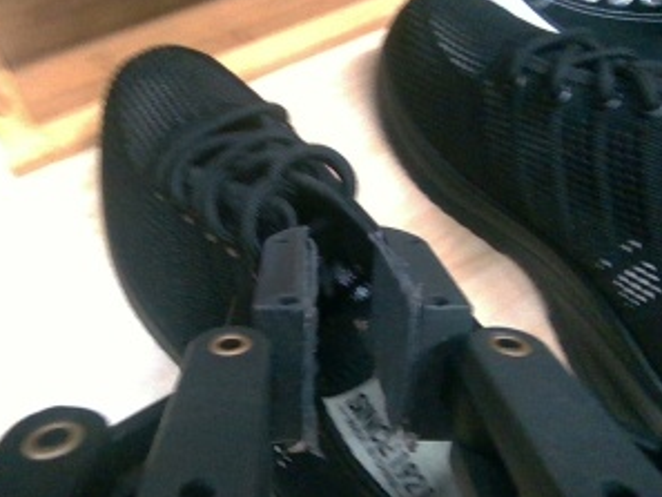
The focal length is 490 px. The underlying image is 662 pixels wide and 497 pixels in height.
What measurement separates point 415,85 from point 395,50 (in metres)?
0.028

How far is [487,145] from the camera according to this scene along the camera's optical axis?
0.723 ft

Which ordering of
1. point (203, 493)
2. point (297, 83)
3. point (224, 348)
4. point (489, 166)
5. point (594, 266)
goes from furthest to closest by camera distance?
point (297, 83), point (489, 166), point (594, 266), point (224, 348), point (203, 493)

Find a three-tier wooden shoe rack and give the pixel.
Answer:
(159,36)

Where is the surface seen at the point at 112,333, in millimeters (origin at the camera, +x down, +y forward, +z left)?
(38, 209, 98)

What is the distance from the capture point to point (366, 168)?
0.879 ft

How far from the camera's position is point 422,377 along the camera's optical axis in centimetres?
8.3

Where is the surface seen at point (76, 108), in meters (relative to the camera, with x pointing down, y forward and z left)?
(-0.079, 0.262, 0.143)

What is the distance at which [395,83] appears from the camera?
0.851ft

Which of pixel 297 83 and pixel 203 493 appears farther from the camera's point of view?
pixel 297 83

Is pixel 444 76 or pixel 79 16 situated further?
pixel 79 16

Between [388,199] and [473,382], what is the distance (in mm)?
194

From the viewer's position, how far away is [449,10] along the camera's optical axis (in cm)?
25.1

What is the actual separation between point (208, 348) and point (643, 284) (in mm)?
171

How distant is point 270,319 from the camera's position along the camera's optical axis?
0.262ft

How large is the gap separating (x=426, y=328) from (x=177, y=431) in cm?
4.3

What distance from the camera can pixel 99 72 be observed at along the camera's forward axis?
10.93 inches

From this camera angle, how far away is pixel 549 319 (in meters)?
0.236
